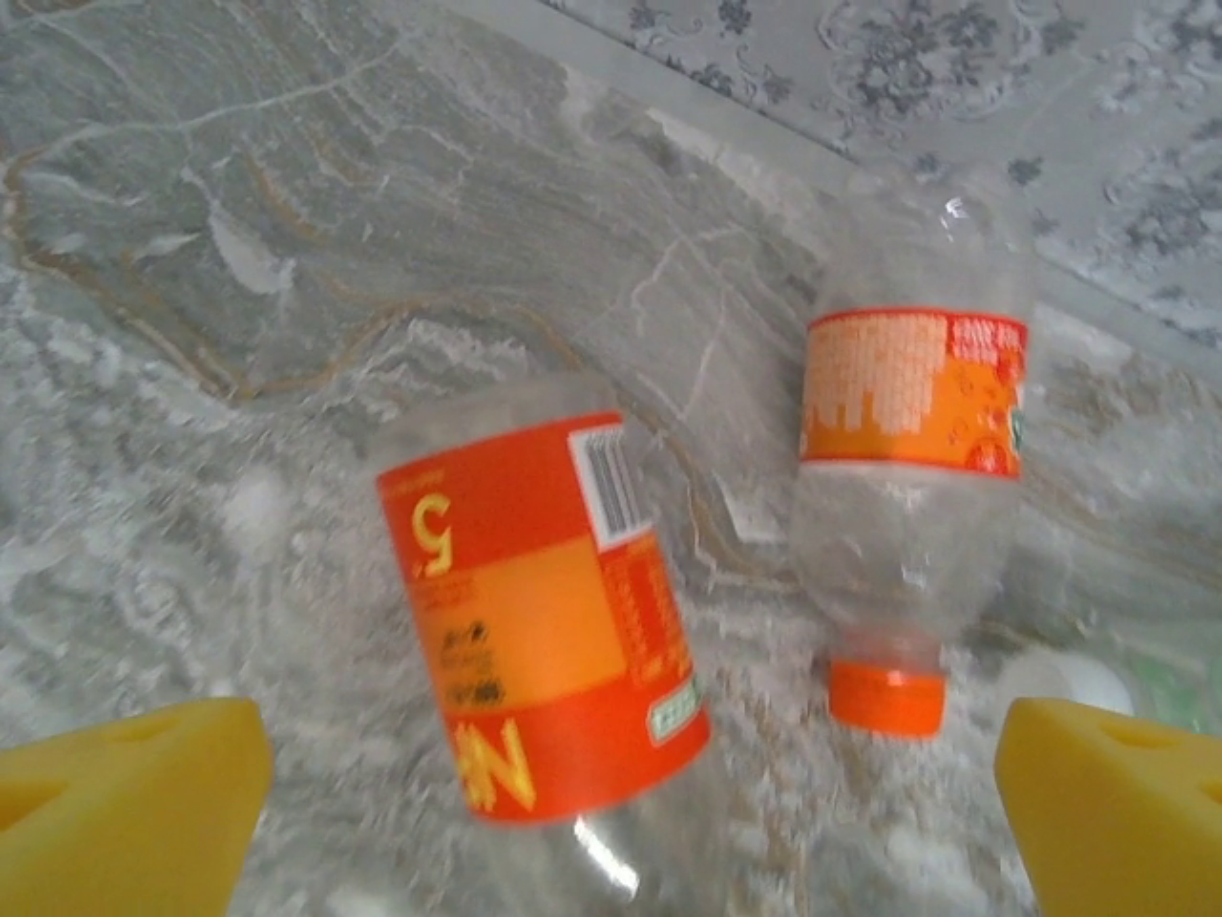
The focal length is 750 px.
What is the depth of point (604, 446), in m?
0.155
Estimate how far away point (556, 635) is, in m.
0.145
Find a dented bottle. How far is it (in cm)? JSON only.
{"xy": [913, 516], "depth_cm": 18.7}
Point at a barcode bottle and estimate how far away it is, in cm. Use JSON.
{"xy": [545, 621], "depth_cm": 14.5}
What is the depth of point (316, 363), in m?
0.203
